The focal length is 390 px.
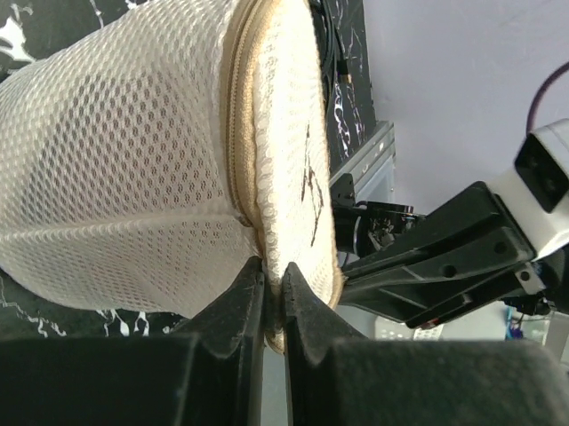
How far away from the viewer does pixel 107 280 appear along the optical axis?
182 mm

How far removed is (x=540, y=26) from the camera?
0.514 meters

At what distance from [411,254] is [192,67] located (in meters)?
0.186

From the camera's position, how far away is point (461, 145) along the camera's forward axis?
0.657 meters

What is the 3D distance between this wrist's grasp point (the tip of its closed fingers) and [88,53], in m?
0.111

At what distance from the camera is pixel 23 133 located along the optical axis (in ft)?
0.532

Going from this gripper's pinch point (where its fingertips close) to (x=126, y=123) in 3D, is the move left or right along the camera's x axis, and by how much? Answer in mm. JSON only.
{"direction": "left", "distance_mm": 53}

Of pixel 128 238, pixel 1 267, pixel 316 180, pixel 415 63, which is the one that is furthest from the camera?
pixel 415 63

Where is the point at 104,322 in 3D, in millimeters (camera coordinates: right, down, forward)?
(-132, 81, 279)

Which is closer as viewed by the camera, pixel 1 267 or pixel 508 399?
pixel 508 399

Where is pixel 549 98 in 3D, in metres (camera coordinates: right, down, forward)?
(0.381, -0.164, 0.552)

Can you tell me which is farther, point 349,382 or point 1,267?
point 1,267

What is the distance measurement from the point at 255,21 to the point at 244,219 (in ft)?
0.207

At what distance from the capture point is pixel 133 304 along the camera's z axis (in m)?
0.193

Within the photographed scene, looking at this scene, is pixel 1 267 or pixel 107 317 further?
pixel 107 317

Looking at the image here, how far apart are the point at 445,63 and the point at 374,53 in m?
0.115

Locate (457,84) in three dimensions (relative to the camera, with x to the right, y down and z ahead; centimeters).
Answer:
(27.2, -20.2, 60.7)

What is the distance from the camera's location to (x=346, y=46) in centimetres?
53.6

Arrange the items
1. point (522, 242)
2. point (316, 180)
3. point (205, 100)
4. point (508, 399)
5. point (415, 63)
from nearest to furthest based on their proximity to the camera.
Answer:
point (508, 399) < point (205, 100) < point (316, 180) < point (522, 242) < point (415, 63)

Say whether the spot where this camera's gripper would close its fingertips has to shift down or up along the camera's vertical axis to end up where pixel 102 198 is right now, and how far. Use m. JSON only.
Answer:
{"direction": "up", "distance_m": 0.025}

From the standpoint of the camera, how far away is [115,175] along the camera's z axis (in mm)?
144

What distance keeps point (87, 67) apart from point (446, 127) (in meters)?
0.624

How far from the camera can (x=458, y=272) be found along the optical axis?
238mm

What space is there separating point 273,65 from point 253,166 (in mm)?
33

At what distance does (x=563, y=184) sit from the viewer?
0.215m

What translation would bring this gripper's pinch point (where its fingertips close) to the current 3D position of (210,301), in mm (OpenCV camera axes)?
(-27, 19, 14)

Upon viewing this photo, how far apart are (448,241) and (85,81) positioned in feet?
0.732
